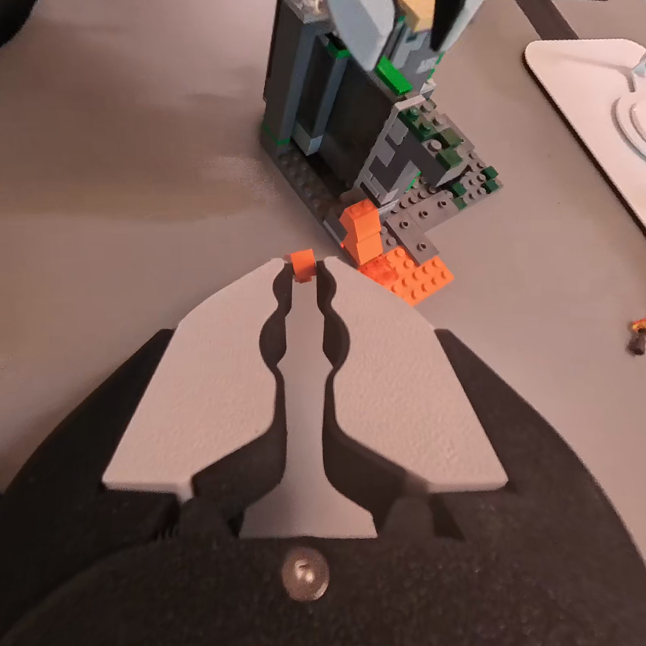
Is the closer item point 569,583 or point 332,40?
point 569,583

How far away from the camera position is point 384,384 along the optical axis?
0.271 ft

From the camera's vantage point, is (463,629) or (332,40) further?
(332,40)

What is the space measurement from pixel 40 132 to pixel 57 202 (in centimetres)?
4.4

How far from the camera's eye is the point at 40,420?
15.5cm

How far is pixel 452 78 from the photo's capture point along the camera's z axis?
0.975ft

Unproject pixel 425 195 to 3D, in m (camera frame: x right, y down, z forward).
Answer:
(0.061, -0.079, 0.241)

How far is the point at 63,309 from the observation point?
170 millimetres

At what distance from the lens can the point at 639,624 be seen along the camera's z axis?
2.12 inches

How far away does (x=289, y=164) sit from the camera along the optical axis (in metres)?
0.223

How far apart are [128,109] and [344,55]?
0.412 ft

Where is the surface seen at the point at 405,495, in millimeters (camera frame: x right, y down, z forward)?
(13, 27, 68)

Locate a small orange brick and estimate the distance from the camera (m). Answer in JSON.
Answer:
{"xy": [302, 262], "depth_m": 0.139}

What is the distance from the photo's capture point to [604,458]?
21.9 cm

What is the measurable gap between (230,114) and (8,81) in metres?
0.117

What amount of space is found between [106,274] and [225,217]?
6.4 cm

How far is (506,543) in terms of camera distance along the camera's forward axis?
60mm

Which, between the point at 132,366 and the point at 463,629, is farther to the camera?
the point at 132,366
